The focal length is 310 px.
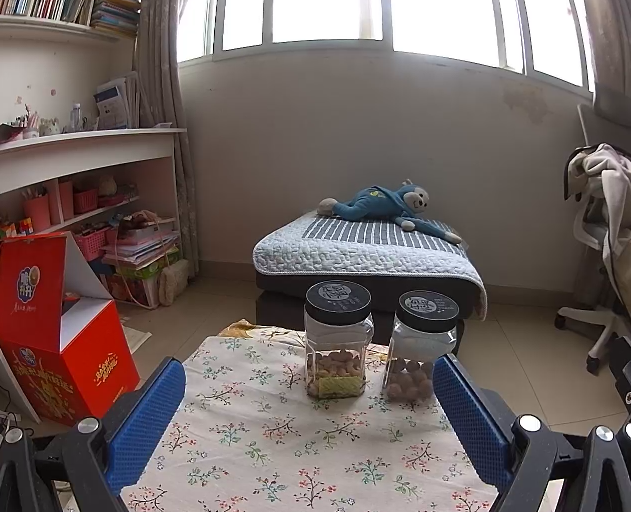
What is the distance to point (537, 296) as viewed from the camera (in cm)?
119.6

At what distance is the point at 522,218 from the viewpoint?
1.127 metres

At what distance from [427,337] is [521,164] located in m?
1.106

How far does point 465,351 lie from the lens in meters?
0.939

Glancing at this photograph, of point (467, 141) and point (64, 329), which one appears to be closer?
point (64, 329)

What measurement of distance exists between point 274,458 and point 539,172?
1397mm

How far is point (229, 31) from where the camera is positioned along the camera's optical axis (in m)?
1.100

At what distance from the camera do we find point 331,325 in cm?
39.5

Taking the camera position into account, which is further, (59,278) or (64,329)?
(64,329)

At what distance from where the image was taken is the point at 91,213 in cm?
99.4

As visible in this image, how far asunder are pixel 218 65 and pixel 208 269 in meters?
0.977

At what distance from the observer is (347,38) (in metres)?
1.033

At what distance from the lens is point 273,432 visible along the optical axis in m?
0.374

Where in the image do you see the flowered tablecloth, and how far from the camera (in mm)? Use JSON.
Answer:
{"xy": [294, 468], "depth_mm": 321}

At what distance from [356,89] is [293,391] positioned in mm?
1109

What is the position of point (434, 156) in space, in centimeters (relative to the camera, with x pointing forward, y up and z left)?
(113.1, 40.4, -47.5)

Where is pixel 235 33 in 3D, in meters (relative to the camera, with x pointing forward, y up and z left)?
(1.104, 1.018, 0.353)

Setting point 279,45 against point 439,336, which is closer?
point 439,336
